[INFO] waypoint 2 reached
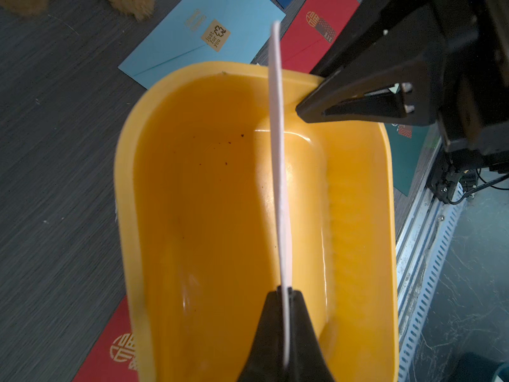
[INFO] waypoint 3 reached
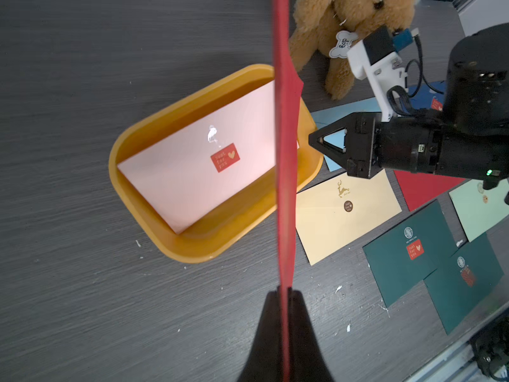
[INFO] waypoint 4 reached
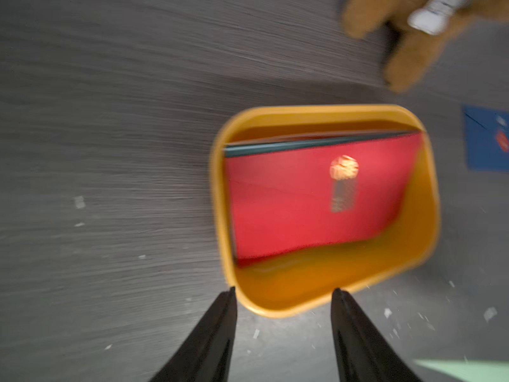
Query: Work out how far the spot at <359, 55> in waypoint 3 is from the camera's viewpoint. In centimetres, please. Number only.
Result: 22.1
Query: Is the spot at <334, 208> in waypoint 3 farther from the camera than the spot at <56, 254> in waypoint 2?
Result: Yes
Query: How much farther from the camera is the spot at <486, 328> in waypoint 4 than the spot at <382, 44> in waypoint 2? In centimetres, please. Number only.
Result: 23.7
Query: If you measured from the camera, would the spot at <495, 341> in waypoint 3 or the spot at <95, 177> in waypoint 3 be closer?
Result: spot at <95, 177> in waypoint 3
